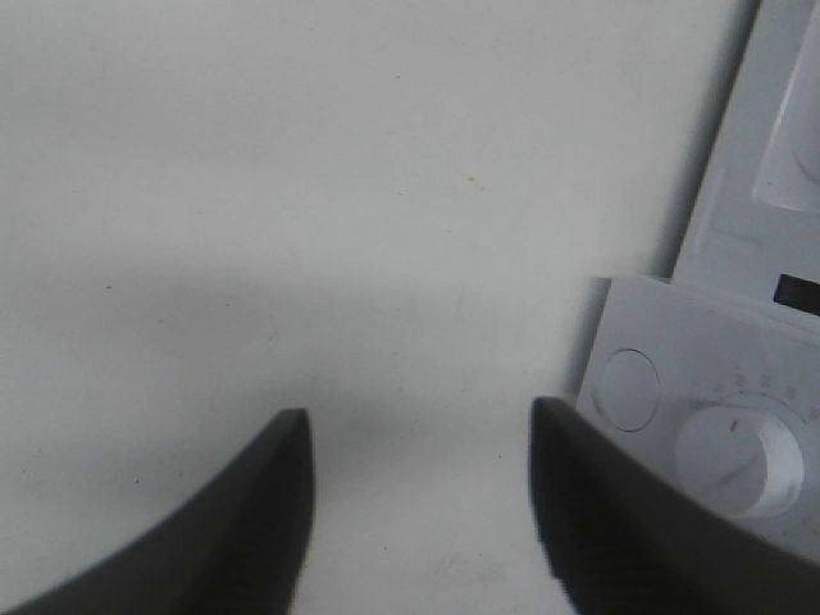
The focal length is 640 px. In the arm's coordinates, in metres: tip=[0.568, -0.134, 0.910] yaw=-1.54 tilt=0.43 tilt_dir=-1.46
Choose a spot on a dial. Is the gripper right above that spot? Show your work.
Dial: at (737, 463)
Going straight down, the gripper lands at: (243, 252)
Gap right in the image ≈ 0.130 m
Gap up in the image ≈ -0.053 m
Image right, in the arm's axes = (cos(yaw), sin(yaw)) = (cos(-1.54), sin(-1.54)) = (0.031, -1.000)
Image up, in the arm's axes = (-sin(yaw), cos(yaw)) = (1.000, 0.031)
Move = gap right × image right + gap up × image up = 0.130 × (0.031, -1.000) + (-0.053) × (1.000, 0.031) = (-0.049, -0.132) m
Goal = tip + move = (0.568, -0.134) + (-0.049, -0.132) = (0.519, -0.266) m
Distance to move = √((-0.049)² + (-0.132)²) = 0.141 m
Lined up (within 0.02 m)? 0.141 ≥ 0.02, so no
